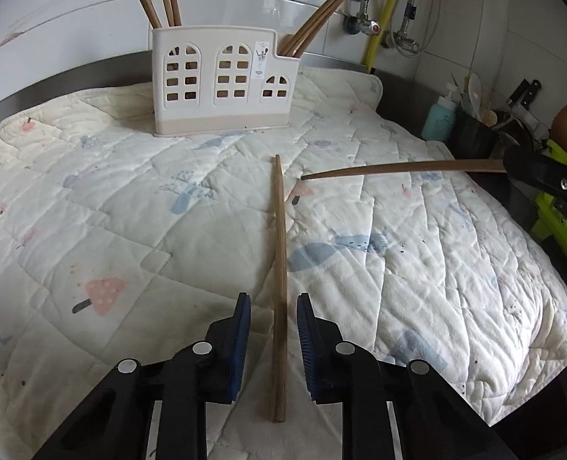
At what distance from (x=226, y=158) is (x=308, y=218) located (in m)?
0.12

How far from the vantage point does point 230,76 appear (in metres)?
0.26

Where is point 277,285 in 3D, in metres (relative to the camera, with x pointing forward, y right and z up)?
(0.143, -0.003, -0.032)

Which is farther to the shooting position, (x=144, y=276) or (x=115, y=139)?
(x=115, y=139)

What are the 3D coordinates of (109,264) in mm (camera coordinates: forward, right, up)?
(131, -111, -21)

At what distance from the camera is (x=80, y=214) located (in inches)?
6.16

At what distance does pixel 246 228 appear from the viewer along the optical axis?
17.4 cm

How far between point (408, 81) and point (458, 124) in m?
0.20

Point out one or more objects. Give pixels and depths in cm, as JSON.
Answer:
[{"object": "dark utensil rack", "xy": [474, 134], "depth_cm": 38.9}, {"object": "quilted mat", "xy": [110, 219], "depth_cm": 15.8}, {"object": "white house-shaped utensil holder", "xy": [223, 81], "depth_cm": 25.7}]

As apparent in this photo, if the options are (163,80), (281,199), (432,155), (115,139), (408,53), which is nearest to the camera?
(281,199)

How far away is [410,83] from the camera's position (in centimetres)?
53.0

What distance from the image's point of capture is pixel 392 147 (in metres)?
0.36

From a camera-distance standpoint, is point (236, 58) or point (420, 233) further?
point (236, 58)

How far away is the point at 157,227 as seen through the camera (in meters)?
0.16

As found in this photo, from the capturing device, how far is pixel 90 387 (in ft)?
0.25

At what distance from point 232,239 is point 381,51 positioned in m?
0.58

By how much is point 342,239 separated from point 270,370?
109 millimetres

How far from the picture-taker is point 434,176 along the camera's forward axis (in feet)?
1.01
